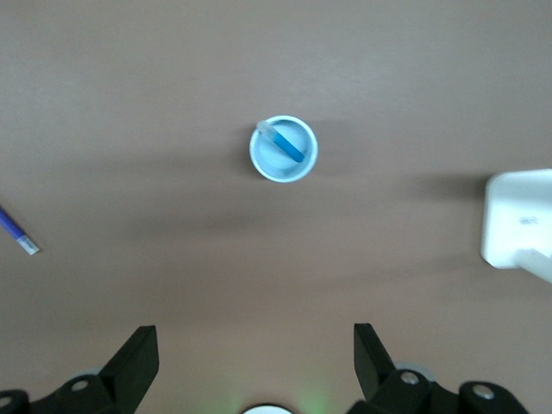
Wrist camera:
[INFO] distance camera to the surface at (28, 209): 57.7 centimeters
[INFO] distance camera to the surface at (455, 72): 51.0 centimeters
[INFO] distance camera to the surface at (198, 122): 53.5 centimeters
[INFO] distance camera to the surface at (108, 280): 61.4 centimeters
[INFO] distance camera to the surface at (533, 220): 55.9 centimeters
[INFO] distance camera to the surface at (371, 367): 11.9 centimeters
